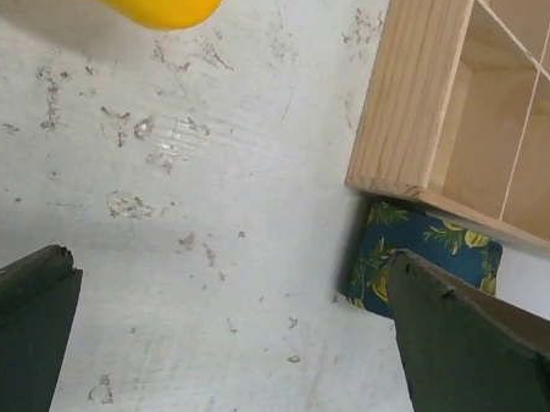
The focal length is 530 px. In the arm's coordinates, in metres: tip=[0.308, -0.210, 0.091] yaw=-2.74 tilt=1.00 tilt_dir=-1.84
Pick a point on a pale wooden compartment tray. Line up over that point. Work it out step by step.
Pale wooden compartment tray: pixel (510, 54)
Going straight down, the gripper lands at: (93, 215)
Offset right in the picture ≈ 0.266 m
Offset up in the picture ≈ 0.077 m
Picture right, in the arm's axes = (cos(yaw), sin(yaw)) = (cos(-2.74), sin(-2.74)) = (-0.920, -0.391)
Picture up, in the arm's axes = (-sin(yaw), cos(yaw)) = (0.391, -0.920)
Move = offset right * picture right + offset up * picture up = 0.266 * (-0.920, -0.391) + 0.077 * (0.391, -0.920) = (-0.215, -0.175) m
Target = tip + move = (0.308, -0.210) + (-0.215, -0.175) = (0.093, -0.385) m
Length of the move = sqrt((-0.215)^2 + (-0.175)^2) = 0.277 m
Lined up before the move (within 0.02 m)? 0.277 >= 0.02, so no
